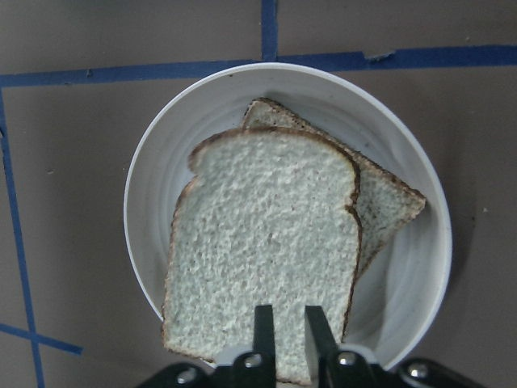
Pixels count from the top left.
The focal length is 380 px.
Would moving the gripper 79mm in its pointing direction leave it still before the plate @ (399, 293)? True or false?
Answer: False.
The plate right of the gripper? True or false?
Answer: True.
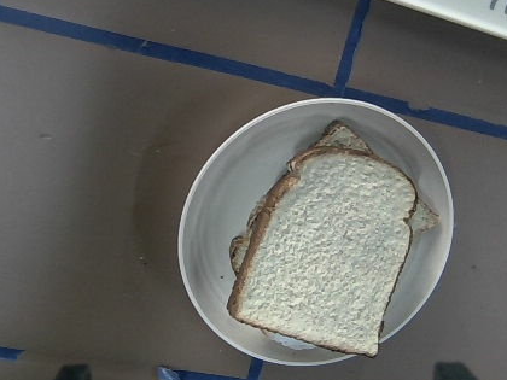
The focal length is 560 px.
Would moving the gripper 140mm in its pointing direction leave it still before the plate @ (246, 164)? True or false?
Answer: True.
